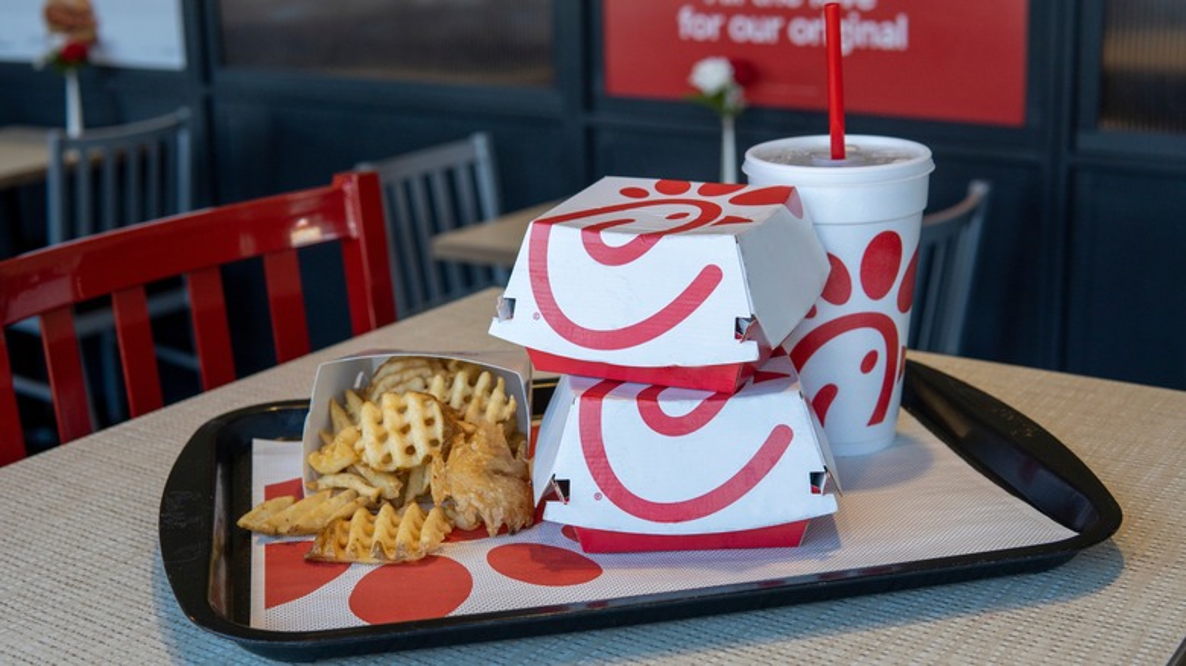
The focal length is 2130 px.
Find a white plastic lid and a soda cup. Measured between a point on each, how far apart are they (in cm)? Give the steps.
White plastic lid: at (837, 171), depth: about 108.7 cm
Soda cup: at (858, 275), depth: about 111.1 cm
Difference across the image: about 5.5 cm
Depth difference = 111.1 - 108.7 = 2.4 cm
Straight-line distance = sqrt(difference across the image^2 + depth difference^2) = sqrt(5.5^2 + 2.4^2) = 6.0 cm
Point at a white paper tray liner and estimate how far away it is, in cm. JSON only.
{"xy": [859, 532], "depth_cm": 106.2}
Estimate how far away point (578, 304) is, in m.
1.015
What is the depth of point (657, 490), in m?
1.022
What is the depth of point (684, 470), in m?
1.018
